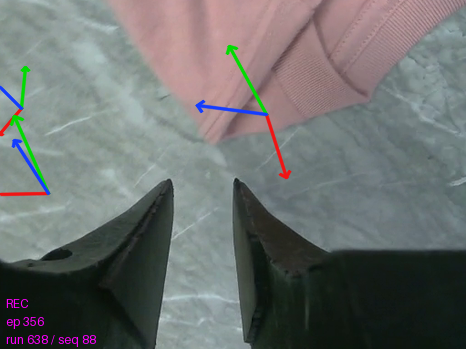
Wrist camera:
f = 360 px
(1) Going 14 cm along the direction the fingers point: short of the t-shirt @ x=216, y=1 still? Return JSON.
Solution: {"result": false}
